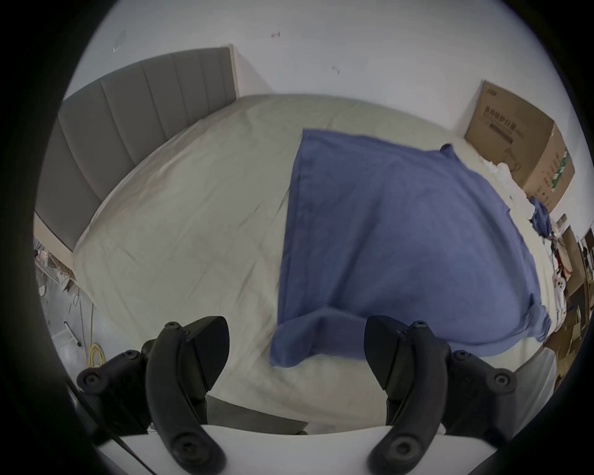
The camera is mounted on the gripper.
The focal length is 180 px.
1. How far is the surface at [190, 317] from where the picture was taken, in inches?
6.0 in
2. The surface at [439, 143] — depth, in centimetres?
46.1 cm
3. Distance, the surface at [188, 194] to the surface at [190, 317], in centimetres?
21.0 cm
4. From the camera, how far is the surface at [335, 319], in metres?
0.147 m
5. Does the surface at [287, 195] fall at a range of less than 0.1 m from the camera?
No
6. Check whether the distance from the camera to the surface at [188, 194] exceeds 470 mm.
No
